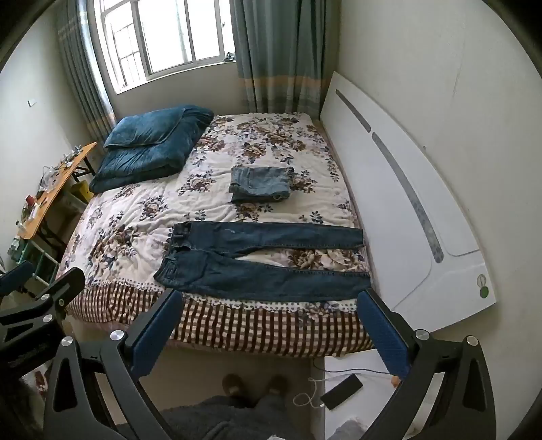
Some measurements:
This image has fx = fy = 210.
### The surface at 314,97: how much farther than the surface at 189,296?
The surface at 314,97 is 33.3 inches farther back.

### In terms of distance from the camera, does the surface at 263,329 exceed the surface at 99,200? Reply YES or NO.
NO

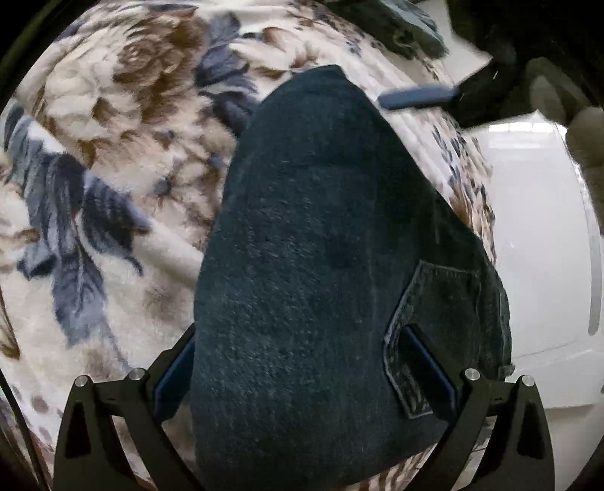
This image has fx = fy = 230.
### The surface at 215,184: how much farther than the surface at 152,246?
The surface at 215,184 is 0.8 inches farther back.

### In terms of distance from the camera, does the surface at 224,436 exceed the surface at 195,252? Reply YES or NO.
NO

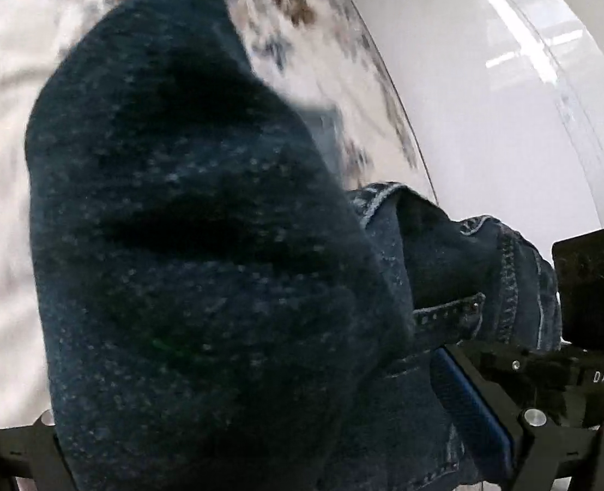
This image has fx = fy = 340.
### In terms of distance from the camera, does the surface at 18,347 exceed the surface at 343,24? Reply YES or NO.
NO

